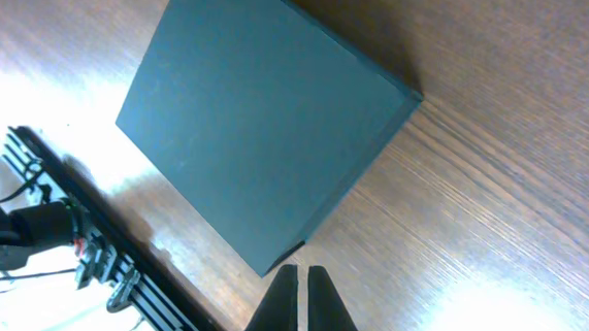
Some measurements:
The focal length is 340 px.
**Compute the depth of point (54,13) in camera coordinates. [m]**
about 0.480m

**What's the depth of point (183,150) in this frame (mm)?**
about 287mm

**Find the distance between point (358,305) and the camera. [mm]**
about 325mm

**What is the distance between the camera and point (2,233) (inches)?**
about 14.8in

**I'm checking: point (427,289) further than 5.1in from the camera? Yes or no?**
yes

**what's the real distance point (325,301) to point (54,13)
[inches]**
about 23.4in

